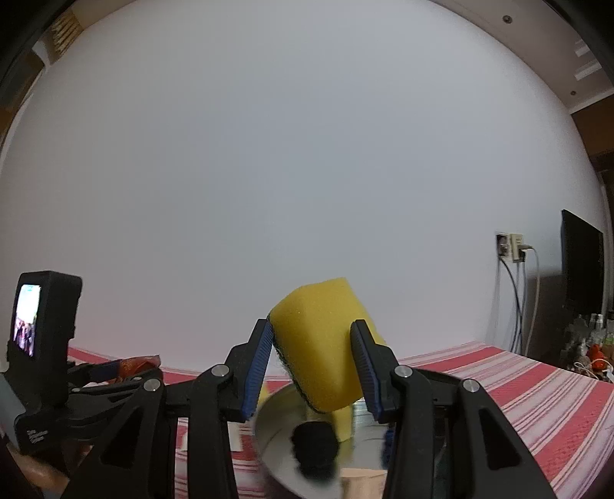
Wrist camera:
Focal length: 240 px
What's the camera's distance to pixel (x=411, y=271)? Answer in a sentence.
Pixel (x=411, y=271) lies at roughly 51.4 centimeters from the camera.

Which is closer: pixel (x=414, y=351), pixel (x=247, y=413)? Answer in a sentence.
Between pixel (x=414, y=351) and pixel (x=247, y=413), the one closer to the camera is pixel (x=247, y=413).

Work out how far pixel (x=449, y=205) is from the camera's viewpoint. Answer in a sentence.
From the viewpoint of this photo, pixel (x=449, y=205) is 52.0 centimeters away.

